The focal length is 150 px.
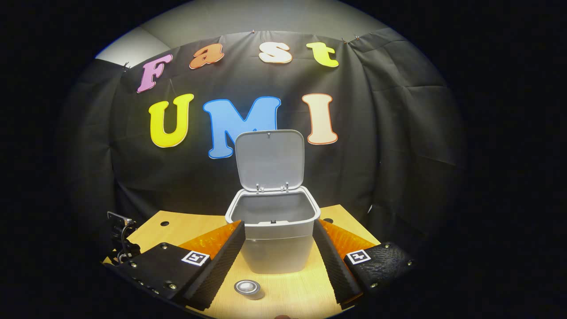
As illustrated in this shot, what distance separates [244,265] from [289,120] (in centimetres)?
71.0

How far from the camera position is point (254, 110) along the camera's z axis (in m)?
0.611

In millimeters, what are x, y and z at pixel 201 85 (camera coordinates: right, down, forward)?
(-408, -445, 528)

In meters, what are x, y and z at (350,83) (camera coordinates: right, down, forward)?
(0.426, -0.567, 0.693)

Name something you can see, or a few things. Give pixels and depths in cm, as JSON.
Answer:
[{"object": "garbage bin", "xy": [274, 235], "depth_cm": 23.6}]

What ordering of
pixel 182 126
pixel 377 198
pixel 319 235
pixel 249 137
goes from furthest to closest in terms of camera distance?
pixel 377 198 → pixel 182 126 → pixel 249 137 → pixel 319 235

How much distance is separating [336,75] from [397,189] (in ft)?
2.843

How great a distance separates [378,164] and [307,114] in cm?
56.6

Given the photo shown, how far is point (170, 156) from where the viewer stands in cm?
53.4

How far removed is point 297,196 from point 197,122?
0.574m

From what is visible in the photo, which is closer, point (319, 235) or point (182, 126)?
point (319, 235)

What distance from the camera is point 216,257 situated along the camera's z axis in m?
0.070

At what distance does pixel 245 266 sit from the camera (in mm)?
342

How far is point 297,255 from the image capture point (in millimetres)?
276

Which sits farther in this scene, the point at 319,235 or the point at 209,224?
the point at 209,224

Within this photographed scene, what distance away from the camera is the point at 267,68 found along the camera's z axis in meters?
0.583

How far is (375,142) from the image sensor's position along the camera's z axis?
2.450 ft

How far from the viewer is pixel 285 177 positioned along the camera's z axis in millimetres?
425
